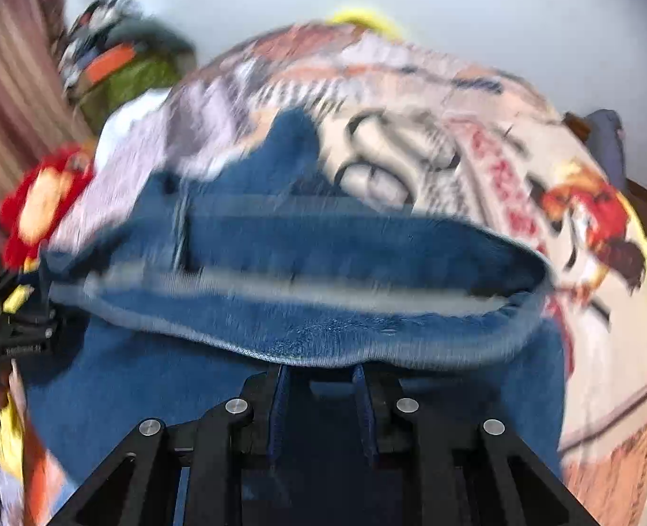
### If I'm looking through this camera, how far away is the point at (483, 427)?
The distance between the lens and the point at (483, 427) is 6.2 centimeters.

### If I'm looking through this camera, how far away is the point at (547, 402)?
The distance between the lens and the point at (547, 402) is 10.2 centimeters.

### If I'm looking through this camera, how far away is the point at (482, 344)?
The distance between the lens and the point at (482, 344) is 9.7 centimeters.

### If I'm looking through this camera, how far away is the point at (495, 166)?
The distance between the lens and the point at (495, 166) is 20.2 centimeters.

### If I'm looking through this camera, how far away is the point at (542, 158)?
The distance between the lens and the point at (542, 158) is 22.7 centimeters.

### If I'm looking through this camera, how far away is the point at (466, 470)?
The distance between the lens and the point at (466, 470) is 6.0 centimeters.

